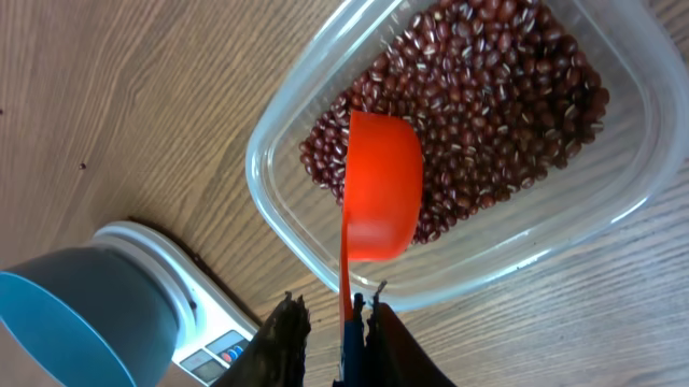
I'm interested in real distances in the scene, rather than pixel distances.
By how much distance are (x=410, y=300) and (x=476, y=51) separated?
0.115 meters

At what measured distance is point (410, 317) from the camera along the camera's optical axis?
0.889ft

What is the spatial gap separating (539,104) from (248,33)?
6.73 inches

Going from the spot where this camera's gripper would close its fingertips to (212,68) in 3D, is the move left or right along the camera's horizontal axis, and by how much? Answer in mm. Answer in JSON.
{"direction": "left", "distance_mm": 88}

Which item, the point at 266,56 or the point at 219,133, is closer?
the point at 266,56

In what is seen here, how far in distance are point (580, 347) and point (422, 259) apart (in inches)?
4.57

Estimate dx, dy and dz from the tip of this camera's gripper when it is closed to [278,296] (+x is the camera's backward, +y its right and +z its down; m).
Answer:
(-0.224, -0.058, 0.061)

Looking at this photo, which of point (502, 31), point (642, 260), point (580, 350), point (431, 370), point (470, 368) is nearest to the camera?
point (431, 370)

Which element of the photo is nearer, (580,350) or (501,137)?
(501,137)

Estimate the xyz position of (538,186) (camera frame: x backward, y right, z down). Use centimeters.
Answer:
(-19.3, 11.0, -0.3)

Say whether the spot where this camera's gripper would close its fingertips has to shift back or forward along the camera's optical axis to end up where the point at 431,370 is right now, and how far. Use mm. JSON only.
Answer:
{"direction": "back", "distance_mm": 35}

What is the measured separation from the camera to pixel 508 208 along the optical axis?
8.07 inches

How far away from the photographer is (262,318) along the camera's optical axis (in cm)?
34.4

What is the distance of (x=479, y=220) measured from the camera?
0.706 ft

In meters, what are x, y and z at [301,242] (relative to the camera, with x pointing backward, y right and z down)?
(-0.177, -0.020, 0.026)

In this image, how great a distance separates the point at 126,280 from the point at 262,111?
7.22 inches

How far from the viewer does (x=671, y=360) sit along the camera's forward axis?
0.686 feet

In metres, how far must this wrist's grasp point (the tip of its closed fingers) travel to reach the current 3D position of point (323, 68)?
0.093

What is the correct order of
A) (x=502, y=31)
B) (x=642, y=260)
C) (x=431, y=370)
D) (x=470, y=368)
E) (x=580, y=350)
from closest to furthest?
1. (x=431, y=370)
2. (x=502, y=31)
3. (x=642, y=260)
4. (x=580, y=350)
5. (x=470, y=368)

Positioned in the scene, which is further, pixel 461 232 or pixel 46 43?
pixel 46 43

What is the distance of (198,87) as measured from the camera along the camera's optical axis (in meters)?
0.250

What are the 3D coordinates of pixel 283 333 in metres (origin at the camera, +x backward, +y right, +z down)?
(-0.072, -0.012, 0.029)

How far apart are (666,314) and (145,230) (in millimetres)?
393

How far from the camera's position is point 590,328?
21.8cm

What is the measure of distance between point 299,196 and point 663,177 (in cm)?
19.5

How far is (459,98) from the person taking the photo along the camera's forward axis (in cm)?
15.8

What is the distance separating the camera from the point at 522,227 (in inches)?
8.14
